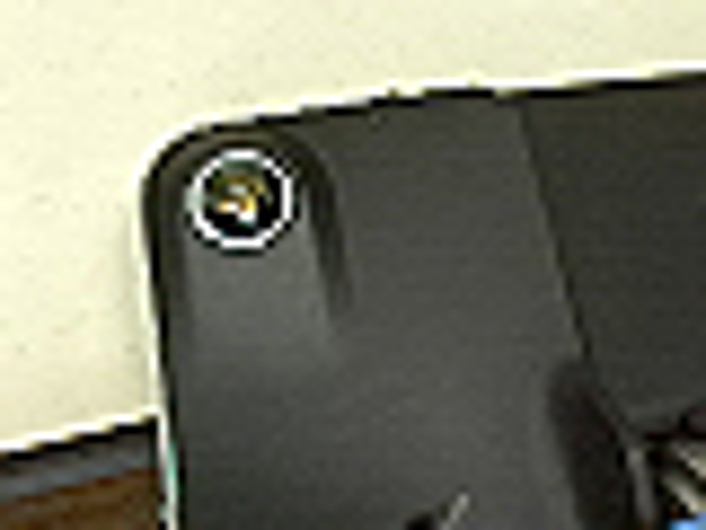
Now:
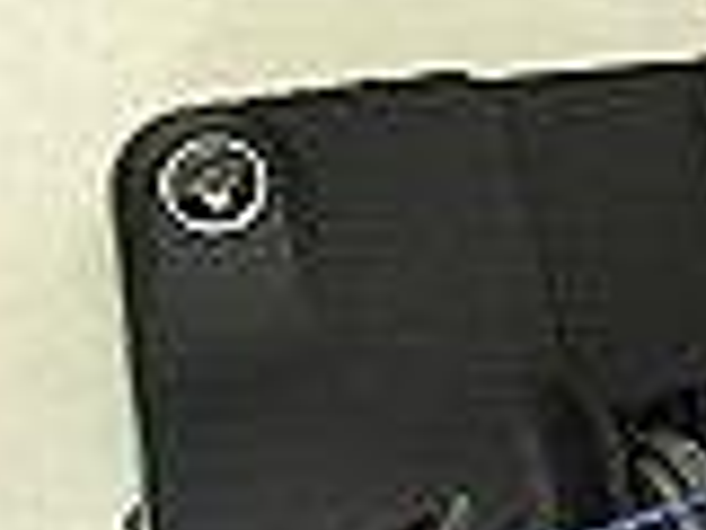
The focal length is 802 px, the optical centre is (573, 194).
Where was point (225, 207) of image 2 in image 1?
[251, 222]
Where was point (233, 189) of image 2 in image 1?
[260, 205]
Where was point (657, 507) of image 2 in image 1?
[682, 523]
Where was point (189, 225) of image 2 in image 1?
[216, 238]
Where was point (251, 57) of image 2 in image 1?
[273, 78]
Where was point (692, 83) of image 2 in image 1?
out of view
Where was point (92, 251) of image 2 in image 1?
[118, 270]
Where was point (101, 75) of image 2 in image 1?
[127, 97]
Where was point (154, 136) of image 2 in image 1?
[181, 154]
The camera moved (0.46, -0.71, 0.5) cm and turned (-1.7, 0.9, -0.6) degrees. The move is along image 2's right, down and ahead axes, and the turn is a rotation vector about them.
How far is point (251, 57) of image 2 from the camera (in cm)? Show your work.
Match in image 1: (273, 78)
Lens distortion: small
Without the rotation = (273, 78) rotated by (1.7, -0.9, 0.6) degrees = (258, 50)
Shift in x = 258 - 251 = 7 px, too small to triangulate
Depth by eye: about 73.4 cm
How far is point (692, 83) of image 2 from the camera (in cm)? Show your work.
Match in image 1: out of view, so can't triangulate
Depth by eye: about 60.8 cm
